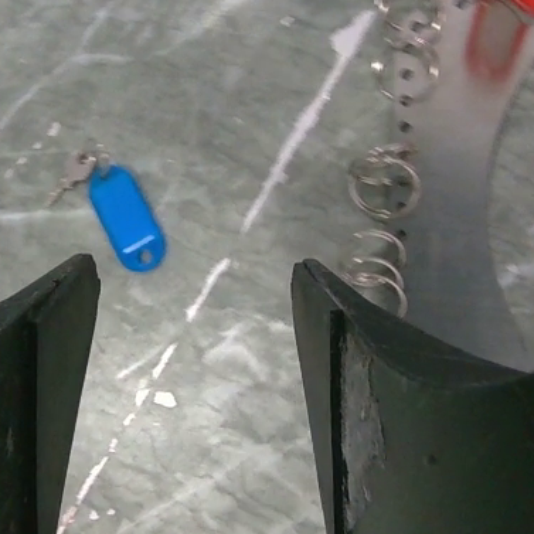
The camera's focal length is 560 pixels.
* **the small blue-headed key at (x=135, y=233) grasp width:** 2.2 cm.
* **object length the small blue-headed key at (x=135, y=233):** 4.8 cm.
